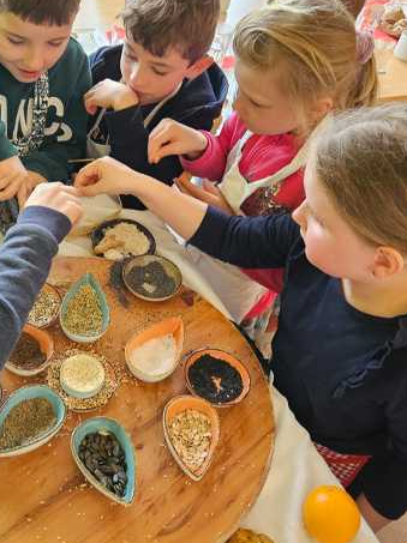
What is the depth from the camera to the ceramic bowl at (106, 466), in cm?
93.9
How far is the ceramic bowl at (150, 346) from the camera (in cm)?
111.8
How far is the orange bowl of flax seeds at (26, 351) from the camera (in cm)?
106.2
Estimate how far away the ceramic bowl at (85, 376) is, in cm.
100.0
